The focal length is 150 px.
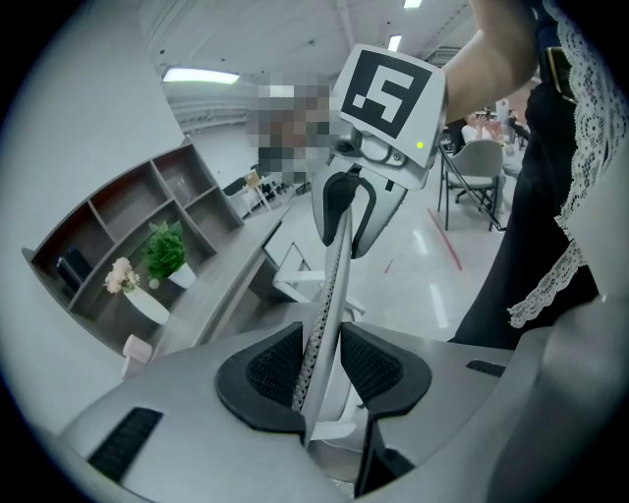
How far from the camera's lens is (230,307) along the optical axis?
0.44m

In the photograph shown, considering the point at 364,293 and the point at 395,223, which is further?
the point at 395,223

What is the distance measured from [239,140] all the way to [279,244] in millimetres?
5119

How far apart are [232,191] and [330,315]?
3939 millimetres

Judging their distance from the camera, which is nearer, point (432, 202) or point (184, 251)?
point (184, 251)

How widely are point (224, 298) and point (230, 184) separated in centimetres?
359.6

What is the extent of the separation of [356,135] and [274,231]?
0.63 metres

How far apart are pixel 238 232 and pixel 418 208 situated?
5.781ft

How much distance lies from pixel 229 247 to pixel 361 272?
0.95 metres

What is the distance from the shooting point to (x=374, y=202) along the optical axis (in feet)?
0.45

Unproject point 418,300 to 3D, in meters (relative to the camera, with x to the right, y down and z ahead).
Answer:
(0.635, 0.308, 0.812)

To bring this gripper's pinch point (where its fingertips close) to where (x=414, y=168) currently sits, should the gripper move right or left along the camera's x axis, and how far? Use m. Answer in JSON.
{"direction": "right", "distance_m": 0.070}

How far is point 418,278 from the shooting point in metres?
0.92

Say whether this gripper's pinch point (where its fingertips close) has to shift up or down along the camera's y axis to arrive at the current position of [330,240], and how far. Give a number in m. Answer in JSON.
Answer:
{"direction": "up", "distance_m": 0.068}

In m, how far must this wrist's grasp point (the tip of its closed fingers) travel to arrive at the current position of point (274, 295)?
0.83

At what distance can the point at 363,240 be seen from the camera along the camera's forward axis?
0.16m

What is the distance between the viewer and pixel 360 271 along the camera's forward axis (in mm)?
1180

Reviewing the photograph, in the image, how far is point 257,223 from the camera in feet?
2.50

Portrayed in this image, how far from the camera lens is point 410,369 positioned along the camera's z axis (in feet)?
0.13

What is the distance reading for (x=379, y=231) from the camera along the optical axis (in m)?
0.14

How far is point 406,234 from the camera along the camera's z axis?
4.147 ft

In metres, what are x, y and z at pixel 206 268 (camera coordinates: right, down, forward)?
(-0.514, 0.079, 0.593)

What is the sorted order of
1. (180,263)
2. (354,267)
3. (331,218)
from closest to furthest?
(331,218), (180,263), (354,267)

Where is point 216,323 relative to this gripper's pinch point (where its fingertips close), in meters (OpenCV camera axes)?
(-0.318, 0.169, 0.269)

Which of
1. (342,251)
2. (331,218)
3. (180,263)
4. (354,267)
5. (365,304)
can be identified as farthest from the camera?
(354,267)

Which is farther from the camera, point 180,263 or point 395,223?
point 395,223

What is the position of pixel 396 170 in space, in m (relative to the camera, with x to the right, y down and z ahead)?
(0.067, -0.070, 0.109)
